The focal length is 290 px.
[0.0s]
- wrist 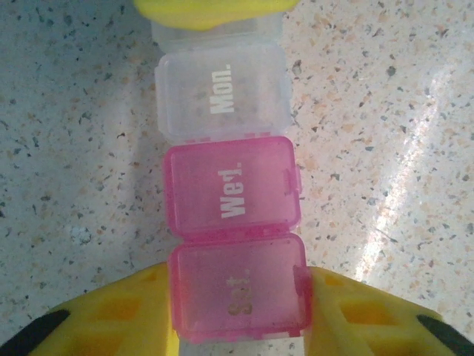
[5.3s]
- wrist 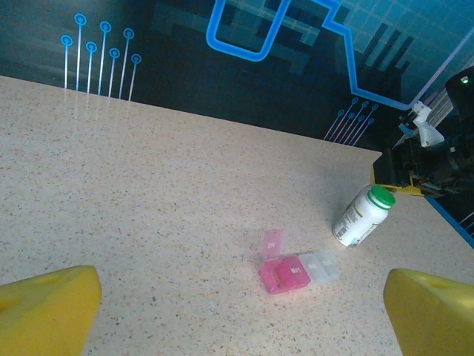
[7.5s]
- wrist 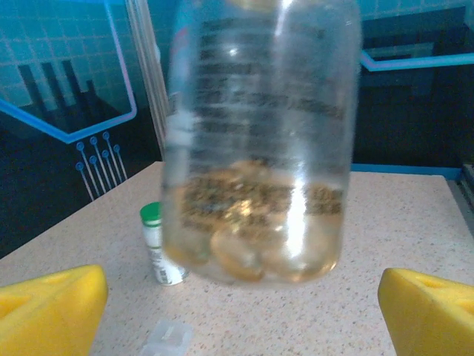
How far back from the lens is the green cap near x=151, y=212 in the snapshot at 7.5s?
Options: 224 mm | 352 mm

352 mm

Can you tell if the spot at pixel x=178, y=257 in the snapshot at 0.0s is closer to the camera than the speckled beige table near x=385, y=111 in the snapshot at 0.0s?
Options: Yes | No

Yes

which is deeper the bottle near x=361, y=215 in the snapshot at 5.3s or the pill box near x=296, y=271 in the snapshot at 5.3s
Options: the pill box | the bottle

the bottle

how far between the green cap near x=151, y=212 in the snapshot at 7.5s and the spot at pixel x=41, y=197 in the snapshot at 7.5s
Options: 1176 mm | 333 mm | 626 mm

333 mm

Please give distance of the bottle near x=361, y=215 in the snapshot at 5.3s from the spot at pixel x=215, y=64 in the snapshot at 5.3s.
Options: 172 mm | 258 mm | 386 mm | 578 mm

386 mm

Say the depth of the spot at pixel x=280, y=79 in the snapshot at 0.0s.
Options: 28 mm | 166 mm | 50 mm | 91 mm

91 mm

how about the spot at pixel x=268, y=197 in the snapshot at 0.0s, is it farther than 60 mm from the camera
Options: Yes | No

Yes

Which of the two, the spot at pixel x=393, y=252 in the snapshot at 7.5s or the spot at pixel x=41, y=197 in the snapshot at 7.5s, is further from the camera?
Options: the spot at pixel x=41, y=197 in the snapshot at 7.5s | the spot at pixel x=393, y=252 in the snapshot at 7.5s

the spot at pixel x=41, y=197 in the snapshot at 7.5s

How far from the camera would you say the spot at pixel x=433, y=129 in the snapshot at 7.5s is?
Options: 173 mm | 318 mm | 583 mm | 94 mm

583 mm

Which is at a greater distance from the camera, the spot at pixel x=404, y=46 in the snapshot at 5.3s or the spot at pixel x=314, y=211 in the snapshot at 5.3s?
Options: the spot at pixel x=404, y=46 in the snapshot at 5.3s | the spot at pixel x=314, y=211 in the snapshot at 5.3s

the spot at pixel x=404, y=46 in the snapshot at 5.3s

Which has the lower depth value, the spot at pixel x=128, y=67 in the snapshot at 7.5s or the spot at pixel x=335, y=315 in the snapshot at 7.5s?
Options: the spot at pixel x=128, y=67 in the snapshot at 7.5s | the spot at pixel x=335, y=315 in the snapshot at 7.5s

the spot at pixel x=335, y=315 in the snapshot at 7.5s

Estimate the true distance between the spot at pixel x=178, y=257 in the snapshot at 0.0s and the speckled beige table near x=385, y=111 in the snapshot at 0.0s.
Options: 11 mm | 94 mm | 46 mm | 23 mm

94 mm

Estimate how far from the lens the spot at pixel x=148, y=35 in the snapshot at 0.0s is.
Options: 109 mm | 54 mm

109 mm

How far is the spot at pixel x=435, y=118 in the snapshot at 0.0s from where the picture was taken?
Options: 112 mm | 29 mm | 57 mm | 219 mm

112 mm

